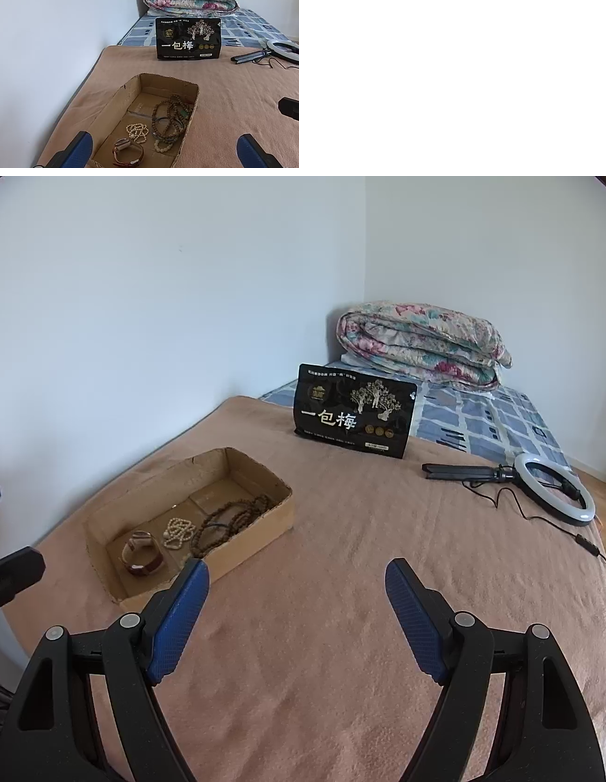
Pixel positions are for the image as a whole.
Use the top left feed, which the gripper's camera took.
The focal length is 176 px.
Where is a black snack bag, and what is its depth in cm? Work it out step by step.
Location: (189, 39)
Opposite edges: (188, 16), (188, 60)
Size in the image = 60 - 16 = 44 px
Actual size ≈ 15.4 cm
Distance from the camera = focal length * actual size / size in the image = 176 * 15.4 / 44 = 61.6 cm
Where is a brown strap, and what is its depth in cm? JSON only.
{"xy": [128, 153], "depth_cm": 32.2}
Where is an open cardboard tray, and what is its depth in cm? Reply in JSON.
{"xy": [116, 101], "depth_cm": 38.9}
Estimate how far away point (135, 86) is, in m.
0.454
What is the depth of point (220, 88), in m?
0.488
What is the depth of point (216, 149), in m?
0.326
